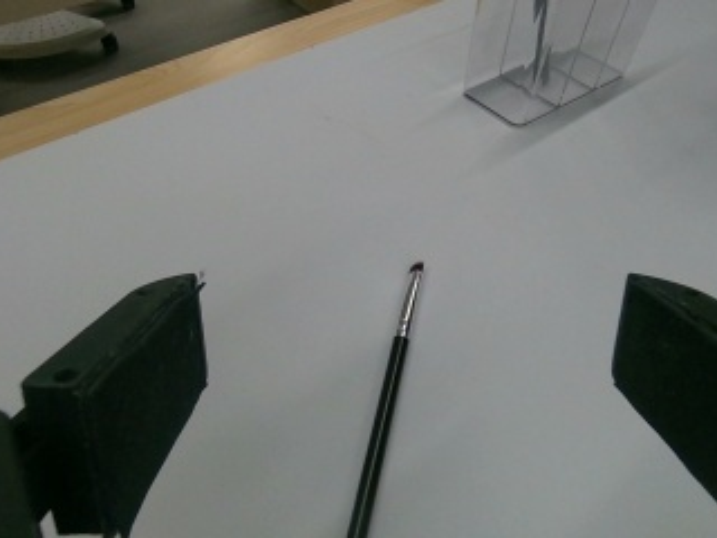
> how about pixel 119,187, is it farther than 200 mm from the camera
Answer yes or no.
Yes.
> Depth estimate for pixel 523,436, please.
Close to 203 mm.
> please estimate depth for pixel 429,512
Roughly 185 mm.
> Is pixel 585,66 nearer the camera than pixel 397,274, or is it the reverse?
I'd say pixel 397,274.
